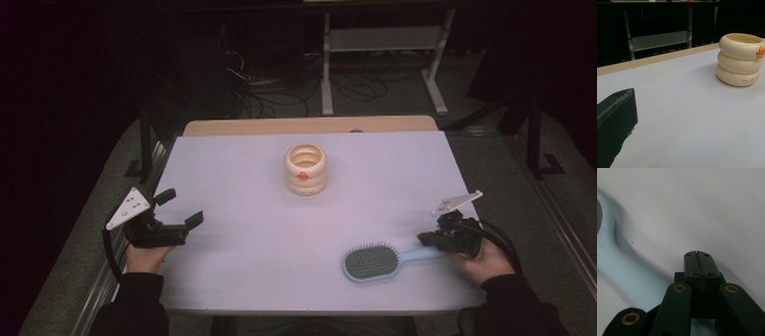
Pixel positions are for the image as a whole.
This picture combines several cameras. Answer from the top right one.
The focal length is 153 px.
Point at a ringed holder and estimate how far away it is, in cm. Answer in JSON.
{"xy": [741, 59], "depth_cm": 31.0}
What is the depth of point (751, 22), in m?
1.216
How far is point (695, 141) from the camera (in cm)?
21.9
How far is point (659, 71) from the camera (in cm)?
39.5
